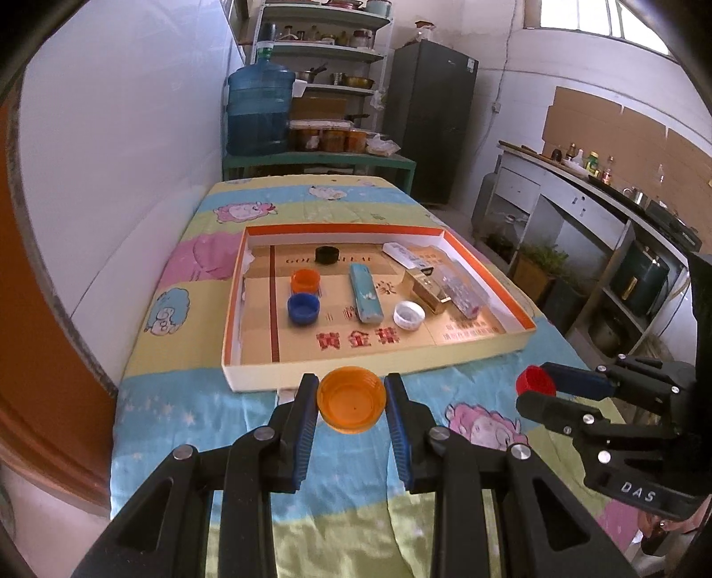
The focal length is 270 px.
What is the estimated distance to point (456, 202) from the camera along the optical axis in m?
2.309

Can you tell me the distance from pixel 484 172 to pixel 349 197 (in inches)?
77.88

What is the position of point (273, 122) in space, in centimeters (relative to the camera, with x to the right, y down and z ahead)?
(-31.1, -73.4, 85.4)

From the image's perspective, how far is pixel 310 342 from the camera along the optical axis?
0.238 m

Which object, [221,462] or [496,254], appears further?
[496,254]

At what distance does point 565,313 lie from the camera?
1.016m

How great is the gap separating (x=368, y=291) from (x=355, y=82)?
2.116 metres

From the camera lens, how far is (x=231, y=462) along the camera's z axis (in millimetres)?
63

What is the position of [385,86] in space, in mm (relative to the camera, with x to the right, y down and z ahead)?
(255, -1749, 1610)

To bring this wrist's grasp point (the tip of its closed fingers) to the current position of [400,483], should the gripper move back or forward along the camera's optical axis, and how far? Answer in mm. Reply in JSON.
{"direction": "forward", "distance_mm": 23}

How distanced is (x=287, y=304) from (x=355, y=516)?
19.9cm

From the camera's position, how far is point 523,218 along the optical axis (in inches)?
50.47

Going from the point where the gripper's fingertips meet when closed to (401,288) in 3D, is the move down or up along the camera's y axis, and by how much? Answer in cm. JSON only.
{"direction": "up", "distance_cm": 5.9}

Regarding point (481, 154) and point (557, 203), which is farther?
point (481, 154)

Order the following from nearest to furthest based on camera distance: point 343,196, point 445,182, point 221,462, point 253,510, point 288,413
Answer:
1. point 253,510
2. point 221,462
3. point 288,413
4. point 343,196
5. point 445,182

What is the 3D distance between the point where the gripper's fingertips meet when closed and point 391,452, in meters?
0.081

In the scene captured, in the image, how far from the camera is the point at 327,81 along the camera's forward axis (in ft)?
5.284

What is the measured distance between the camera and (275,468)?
6.7 cm

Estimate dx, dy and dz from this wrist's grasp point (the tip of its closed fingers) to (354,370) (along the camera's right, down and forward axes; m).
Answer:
(0.001, -0.007, -0.008)

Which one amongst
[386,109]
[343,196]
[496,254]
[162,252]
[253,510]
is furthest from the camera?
[386,109]

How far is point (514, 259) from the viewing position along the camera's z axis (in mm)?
1285

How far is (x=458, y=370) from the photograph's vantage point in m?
0.230

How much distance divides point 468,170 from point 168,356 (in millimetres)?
2570

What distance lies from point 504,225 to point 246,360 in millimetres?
1679

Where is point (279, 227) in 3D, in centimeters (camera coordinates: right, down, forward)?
(-9.7, -10.9, 34.4)

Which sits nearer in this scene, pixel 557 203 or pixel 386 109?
pixel 557 203

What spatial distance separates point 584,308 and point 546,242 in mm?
505
